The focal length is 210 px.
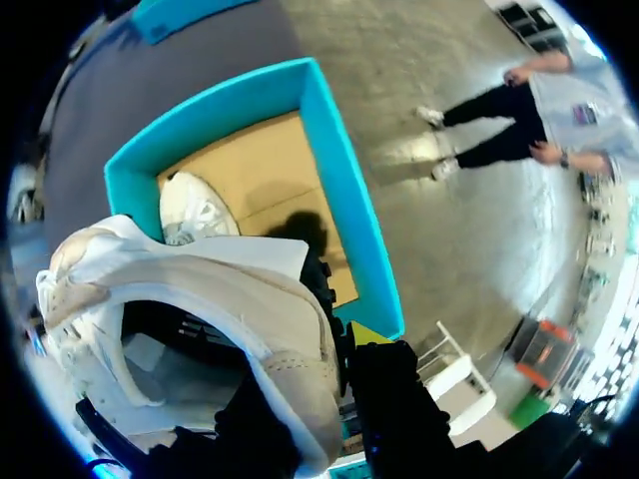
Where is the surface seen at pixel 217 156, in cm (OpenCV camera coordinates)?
(-19.2, -14.7, 28.6)

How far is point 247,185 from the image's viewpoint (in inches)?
12.08

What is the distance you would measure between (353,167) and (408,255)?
1198mm

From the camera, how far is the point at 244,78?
6.27 inches

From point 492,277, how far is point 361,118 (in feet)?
5.91

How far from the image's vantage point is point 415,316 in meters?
1.41

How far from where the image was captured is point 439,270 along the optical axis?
1384 millimetres

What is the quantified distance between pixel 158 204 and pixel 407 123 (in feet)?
4.49

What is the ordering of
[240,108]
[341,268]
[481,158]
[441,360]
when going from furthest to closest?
1. [441,360]
2. [481,158]
3. [341,268]
4. [240,108]

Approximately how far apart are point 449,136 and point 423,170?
0.40 metres

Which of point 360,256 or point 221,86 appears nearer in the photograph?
point 221,86

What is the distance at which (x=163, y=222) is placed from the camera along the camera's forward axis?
0.23 meters

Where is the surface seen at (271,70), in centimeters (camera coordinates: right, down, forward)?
(-6.9, -19.3, 16.4)

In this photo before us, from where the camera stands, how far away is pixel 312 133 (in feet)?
0.91

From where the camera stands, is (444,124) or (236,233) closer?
(236,233)

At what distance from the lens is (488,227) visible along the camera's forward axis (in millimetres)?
1443

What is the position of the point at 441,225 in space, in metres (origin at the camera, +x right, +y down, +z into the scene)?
(0.747, -0.141, 1.315)

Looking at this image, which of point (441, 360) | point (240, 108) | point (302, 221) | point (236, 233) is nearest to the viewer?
point (240, 108)

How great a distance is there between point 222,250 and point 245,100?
0.22 meters

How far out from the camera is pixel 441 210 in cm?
129.4

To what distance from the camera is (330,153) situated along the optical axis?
0.787 ft

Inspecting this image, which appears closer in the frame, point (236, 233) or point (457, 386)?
point (236, 233)

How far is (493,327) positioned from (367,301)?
2.48 meters
